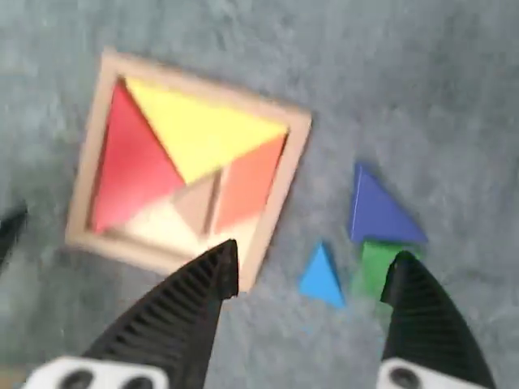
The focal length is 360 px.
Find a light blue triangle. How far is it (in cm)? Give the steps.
Position in the image: (323, 275)
Endpoints: (299, 284), (337, 273)
Size in pixels = √((337 - 299)² + (284 - 273)²) = 40 px
Physical size ≈ 2.5 cm
Distance = focal length × physical size / size in pixels = 360 × 2.5 / 40 = 22.5 cm
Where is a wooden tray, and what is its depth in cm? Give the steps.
Position in the image: (297, 142)
Endpoints: (83, 146), (283, 204)
Size in pixels = √((283 - 83)² + (204 - 146)²) = 208 px
Physical size ≈ 12.6 cm
Distance = focal length × physical size / size in pixels = 360 × 12.6 / 208 = 21.8 cm
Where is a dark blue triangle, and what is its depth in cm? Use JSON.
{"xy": [375, 211], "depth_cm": 22.0}
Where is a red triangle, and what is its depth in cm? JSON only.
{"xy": [134, 158], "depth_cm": 22.0}
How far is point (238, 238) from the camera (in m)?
0.231
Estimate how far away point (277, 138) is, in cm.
21.0
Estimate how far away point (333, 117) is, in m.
0.216
